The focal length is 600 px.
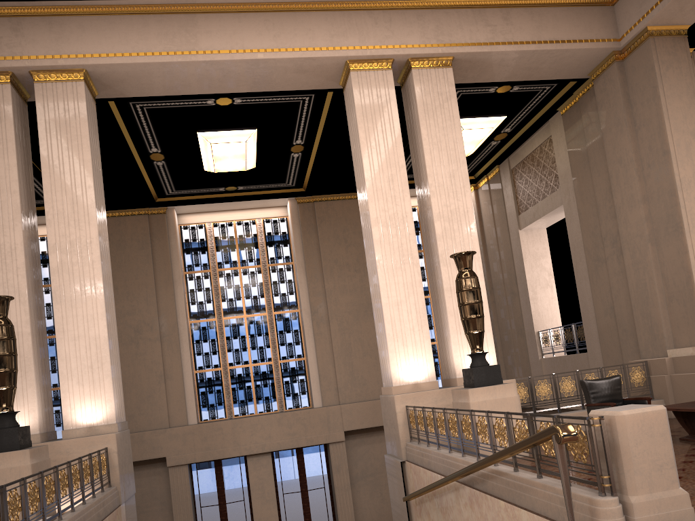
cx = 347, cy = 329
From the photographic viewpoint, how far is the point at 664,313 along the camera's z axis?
1007cm

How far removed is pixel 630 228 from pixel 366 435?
27.8 feet

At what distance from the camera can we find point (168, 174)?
45.1ft

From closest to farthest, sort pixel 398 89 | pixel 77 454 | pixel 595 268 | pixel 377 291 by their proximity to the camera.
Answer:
pixel 77 454 < pixel 377 291 < pixel 398 89 < pixel 595 268

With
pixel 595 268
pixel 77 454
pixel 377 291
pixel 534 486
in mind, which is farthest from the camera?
pixel 595 268

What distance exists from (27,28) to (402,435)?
8.08 meters

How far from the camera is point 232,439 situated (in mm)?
14872

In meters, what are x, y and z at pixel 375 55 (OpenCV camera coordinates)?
(0.45, -4.38, 9.55)

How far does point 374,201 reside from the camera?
31.0ft

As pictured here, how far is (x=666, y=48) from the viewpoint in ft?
32.2

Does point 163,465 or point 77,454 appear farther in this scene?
point 163,465

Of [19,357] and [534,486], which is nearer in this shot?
[534,486]

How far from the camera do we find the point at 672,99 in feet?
31.9

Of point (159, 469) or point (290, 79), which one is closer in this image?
point (290, 79)

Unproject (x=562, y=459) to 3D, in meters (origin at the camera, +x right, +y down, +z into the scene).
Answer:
(1.41, 0.86, 3.92)

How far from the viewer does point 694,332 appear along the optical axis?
9.54m

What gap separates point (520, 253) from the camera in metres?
15.1

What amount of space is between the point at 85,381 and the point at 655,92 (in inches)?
393

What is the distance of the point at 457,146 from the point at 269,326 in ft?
26.7

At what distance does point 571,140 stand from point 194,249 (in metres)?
9.73

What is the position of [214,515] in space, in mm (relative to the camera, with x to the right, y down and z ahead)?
(-3362, 4694, 15073)

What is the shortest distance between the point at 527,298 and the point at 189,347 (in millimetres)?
8672

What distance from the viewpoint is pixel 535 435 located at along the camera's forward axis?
13.6ft
